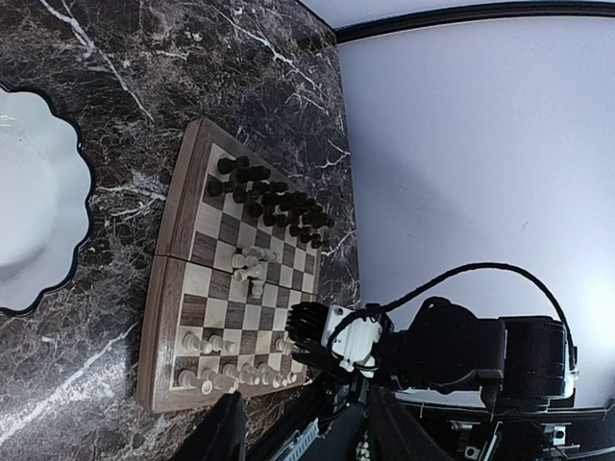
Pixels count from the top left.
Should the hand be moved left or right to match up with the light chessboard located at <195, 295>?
Left
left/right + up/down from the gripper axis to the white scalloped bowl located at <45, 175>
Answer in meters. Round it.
Left by 0.18 m, then up by 0.05 m
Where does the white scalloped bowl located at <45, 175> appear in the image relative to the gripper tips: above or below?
Above
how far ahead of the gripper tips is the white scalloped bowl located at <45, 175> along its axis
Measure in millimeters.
121 mm
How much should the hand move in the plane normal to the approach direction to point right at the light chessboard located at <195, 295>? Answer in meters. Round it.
Left by 0.10 m, then down by 0.09 m
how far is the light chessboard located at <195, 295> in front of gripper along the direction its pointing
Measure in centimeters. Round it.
18 cm
